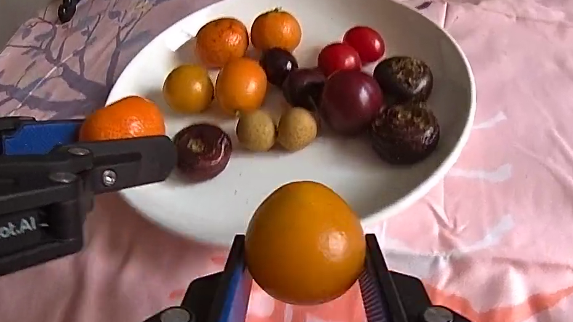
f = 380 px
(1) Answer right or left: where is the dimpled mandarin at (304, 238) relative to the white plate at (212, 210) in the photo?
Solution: Right.
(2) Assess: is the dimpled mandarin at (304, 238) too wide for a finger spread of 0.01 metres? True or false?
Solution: True.
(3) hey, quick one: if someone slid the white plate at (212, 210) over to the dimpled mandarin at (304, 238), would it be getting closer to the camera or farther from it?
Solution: Closer.
